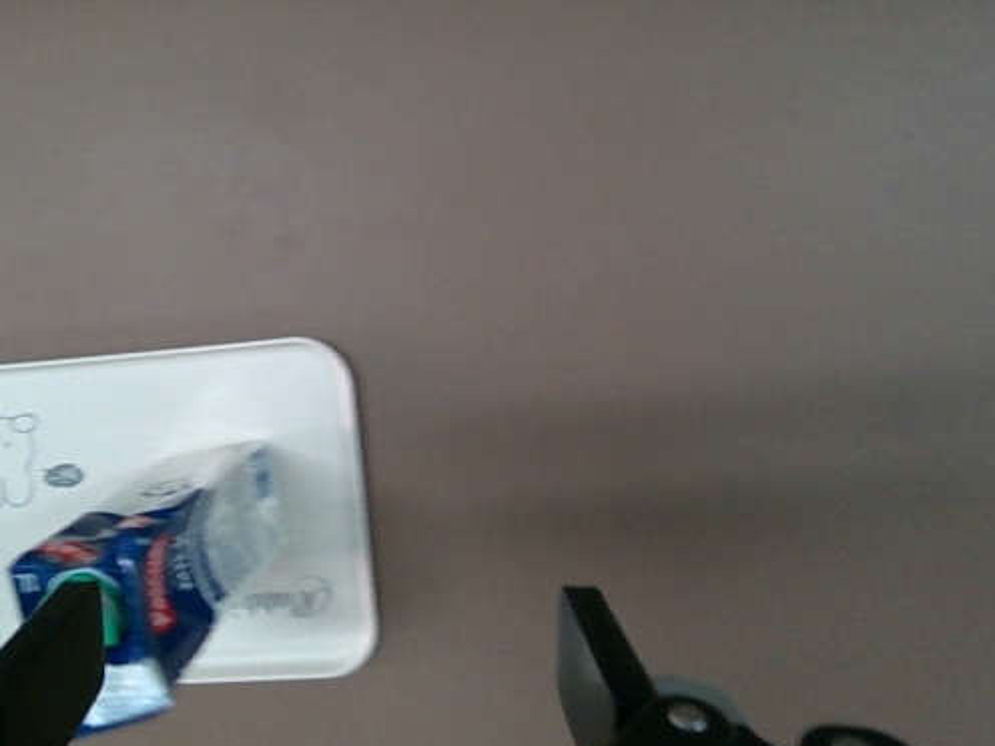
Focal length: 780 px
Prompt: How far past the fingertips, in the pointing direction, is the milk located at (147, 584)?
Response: 15.3 centimetres forward.

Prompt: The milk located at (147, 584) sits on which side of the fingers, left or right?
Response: My answer: left.

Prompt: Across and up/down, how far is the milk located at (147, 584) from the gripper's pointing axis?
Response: Move 8.9 centimetres left and 6.7 centimetres down.

